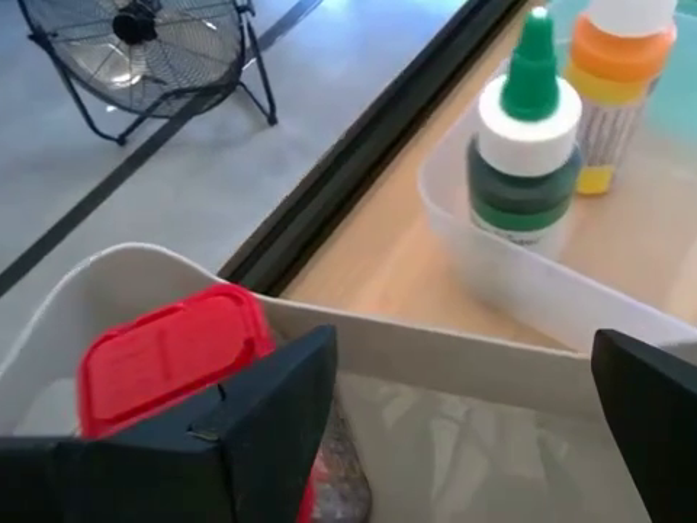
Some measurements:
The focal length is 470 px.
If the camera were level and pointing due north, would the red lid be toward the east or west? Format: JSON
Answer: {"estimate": "west"}
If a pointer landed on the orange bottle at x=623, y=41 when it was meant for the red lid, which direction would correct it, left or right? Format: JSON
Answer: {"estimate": "left"}
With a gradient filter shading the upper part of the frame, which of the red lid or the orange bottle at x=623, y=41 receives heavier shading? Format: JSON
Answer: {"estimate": "the orange bottle"}
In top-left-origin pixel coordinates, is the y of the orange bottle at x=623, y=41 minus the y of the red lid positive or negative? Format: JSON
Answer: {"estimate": "negative"}
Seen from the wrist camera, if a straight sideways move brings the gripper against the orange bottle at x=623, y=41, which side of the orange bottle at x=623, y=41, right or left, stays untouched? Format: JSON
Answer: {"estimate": "right"}
